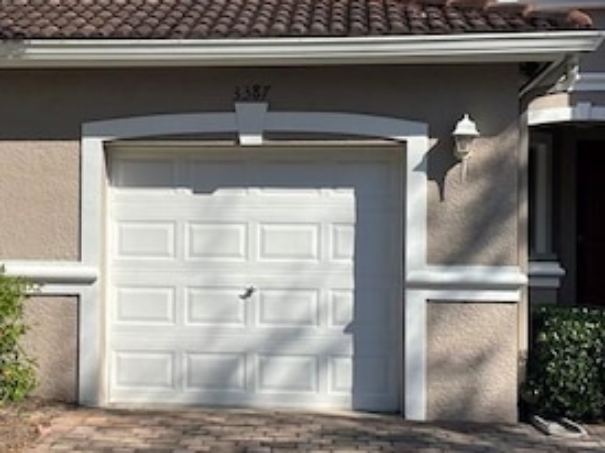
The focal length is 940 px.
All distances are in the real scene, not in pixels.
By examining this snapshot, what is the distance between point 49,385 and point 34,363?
87 centimetres

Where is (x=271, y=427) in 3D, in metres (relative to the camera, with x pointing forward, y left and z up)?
(7.78, 0.26, -1.69)

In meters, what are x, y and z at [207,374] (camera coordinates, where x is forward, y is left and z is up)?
(8.56, 0.88, -1.37)

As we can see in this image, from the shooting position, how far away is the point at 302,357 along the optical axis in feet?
28.0

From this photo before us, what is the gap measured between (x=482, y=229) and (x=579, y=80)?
20.7 feet

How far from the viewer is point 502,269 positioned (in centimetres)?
822

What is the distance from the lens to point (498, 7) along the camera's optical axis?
8591mm

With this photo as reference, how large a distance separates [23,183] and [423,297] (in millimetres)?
3753

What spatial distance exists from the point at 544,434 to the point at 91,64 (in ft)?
16.3

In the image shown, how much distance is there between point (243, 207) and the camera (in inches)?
337

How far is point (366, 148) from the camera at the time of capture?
850 cm

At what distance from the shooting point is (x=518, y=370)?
857cm

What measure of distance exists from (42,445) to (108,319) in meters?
1.80

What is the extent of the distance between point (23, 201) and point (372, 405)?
3.69 metres

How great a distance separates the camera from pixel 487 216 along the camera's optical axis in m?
8.24

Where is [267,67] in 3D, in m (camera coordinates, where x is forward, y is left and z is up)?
(8.33, 0.32, 1.41)

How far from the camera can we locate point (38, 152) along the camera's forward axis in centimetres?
842

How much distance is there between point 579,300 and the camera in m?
16.8
